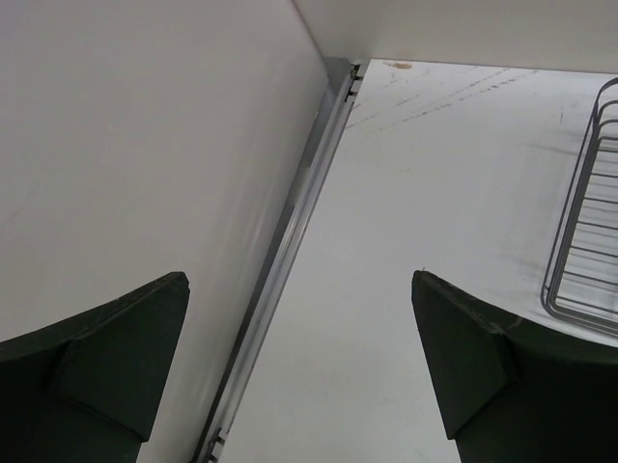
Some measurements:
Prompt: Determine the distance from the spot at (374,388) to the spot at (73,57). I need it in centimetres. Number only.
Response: 49.3

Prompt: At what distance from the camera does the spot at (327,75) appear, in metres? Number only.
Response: 0.710

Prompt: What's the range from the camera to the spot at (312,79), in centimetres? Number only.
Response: 67.1

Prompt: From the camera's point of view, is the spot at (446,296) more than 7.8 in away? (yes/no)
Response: No

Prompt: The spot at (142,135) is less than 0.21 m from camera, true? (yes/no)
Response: No

